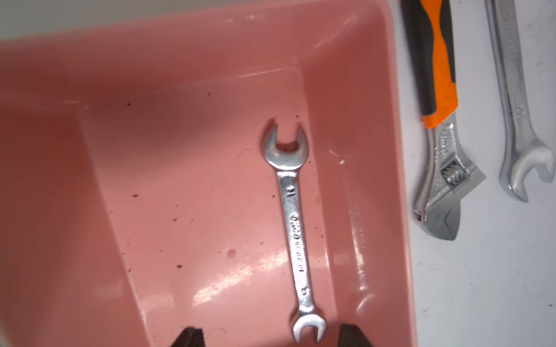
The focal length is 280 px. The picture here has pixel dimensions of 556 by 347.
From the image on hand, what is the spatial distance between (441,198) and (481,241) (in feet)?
0.20

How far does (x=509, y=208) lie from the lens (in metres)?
0.23

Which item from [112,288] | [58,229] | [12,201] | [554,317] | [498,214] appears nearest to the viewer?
[12,201]

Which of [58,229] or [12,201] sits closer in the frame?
[12,201]

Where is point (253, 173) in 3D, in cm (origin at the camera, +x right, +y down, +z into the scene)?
(-1.6, 0.0, 18.4)

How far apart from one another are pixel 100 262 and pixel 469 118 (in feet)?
0.85

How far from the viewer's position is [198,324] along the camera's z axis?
0.637ft

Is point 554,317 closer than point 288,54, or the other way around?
point 288,54

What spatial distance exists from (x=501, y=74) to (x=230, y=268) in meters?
0.23

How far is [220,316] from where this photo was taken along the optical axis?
19.6 centimetres

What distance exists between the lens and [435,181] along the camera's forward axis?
0.21m

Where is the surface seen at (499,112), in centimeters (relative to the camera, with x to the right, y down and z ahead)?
(16.5, -4.3, 21.4)

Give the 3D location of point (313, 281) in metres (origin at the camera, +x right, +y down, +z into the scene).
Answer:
(0.025, 0.073, 0.204)

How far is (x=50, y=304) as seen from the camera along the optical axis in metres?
0.12

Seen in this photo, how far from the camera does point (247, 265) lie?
193mm

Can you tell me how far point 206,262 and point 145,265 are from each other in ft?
0.12

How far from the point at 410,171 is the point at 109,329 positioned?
0.21 m

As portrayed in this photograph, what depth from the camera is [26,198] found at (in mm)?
115

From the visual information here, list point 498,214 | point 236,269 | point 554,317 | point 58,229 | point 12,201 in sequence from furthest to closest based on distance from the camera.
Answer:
1. point 554,317
2. point 498,214
3. point 236,269
4. point 58,229
5. point 12,201

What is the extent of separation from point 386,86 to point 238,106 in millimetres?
91

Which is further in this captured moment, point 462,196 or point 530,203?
point 530,203

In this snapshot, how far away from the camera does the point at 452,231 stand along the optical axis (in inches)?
8.45

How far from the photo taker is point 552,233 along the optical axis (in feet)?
0.81
